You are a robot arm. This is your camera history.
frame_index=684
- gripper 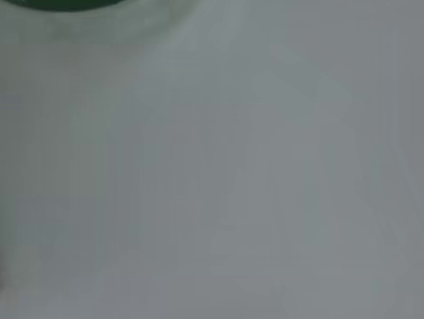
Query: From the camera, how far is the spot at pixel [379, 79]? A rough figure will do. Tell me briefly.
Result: The depth is 205 mm.
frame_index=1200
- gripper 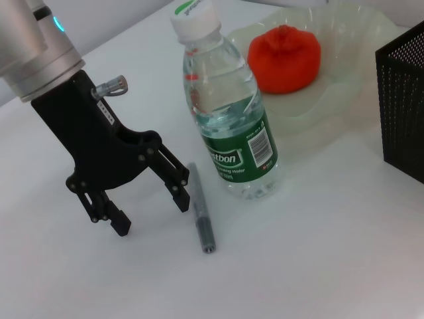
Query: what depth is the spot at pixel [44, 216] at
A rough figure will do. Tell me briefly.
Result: Estimated at 441 mm.
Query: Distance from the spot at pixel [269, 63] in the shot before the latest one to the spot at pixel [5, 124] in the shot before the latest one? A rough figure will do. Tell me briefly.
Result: Best guess: 58 mm.
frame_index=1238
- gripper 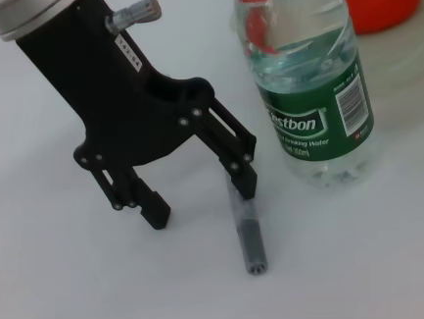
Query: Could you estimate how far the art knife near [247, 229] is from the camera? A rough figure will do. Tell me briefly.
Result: I'd estimate 341 mm.
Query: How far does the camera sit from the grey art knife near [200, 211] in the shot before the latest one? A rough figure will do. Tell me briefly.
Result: It's roughly 358 mm from the lens.
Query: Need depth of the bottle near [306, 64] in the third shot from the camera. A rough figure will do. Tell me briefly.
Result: Close to 285 mm.
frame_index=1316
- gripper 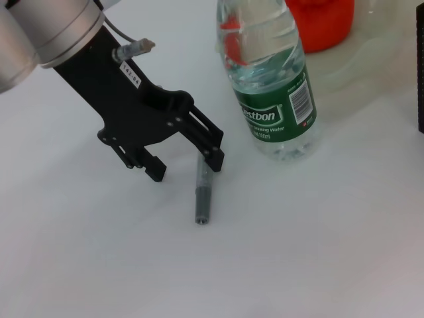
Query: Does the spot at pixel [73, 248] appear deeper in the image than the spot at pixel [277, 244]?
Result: yes
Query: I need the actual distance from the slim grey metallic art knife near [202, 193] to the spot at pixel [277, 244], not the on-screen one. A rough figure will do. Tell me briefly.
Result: It comes to 80 mm.
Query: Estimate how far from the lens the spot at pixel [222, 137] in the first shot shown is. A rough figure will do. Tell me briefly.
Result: Close to 203 mm.
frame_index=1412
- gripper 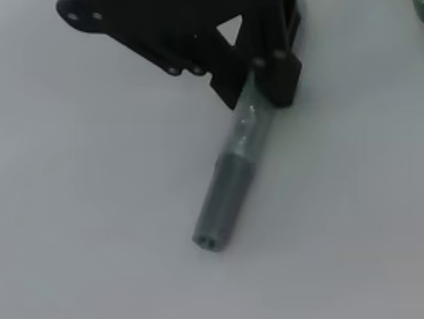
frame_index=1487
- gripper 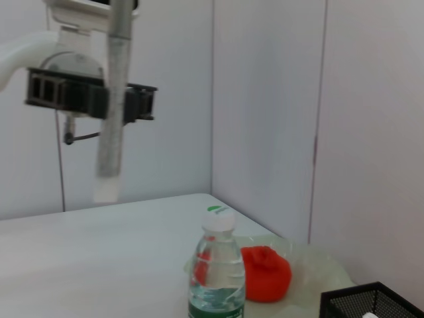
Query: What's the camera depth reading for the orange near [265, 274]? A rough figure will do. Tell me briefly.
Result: The camera is 529 mm from the orange near [265, 274].
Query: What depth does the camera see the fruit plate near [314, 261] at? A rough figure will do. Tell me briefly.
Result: The fruit plate near [314, 261] sits about 594 mm away.
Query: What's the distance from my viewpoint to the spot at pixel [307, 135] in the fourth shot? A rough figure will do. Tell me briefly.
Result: It's about 315 mm away.
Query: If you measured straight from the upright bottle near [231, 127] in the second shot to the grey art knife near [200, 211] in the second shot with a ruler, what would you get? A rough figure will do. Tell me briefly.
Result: Best guess: 92 mm.
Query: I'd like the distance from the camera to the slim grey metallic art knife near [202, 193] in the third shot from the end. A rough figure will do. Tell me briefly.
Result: Looks like 338 mm.
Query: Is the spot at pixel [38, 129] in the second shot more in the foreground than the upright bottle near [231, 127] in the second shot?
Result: no
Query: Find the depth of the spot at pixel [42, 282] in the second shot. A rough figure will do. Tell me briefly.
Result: Its depth is about 372 mm.
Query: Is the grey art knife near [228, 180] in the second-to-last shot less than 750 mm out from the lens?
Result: yes
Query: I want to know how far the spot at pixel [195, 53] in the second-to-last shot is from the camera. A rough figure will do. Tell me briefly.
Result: 328 mm, roughly.
